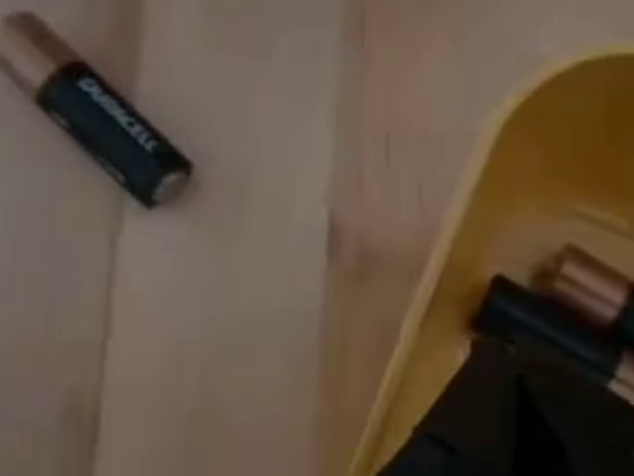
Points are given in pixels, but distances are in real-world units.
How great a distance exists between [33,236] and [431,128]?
0.302 feet

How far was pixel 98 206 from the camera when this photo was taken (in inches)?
6.50

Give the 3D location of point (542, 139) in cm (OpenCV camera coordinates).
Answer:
(4.5, -2.0, 13.5)

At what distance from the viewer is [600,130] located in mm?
134

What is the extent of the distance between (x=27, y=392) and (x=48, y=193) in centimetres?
4.3

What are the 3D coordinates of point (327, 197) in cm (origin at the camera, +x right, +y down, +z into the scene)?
(0.3, -0.9, 16.4)

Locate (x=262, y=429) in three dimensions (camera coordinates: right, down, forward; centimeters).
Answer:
(-1.1, 4.2, 15.6)

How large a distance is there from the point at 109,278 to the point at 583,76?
0.108 metres

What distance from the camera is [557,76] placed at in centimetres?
11.3

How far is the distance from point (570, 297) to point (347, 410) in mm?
56

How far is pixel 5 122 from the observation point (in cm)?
16.9

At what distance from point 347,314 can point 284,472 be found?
0.037 m

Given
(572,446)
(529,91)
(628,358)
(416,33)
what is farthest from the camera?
(416,33)

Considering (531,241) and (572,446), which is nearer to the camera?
(572,446)

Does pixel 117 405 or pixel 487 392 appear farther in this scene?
pixel 117 405

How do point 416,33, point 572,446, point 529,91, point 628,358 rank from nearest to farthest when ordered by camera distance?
point 572,446, point 529,91, point 628,358, point 416,33

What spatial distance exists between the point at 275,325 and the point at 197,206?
32 mm

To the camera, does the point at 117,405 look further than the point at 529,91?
Yes

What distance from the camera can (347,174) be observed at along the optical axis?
0.541 feet

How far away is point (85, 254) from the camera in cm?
16.3

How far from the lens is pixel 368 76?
0.553 feet

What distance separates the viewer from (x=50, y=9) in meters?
0.173

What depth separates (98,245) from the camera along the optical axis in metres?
0.164
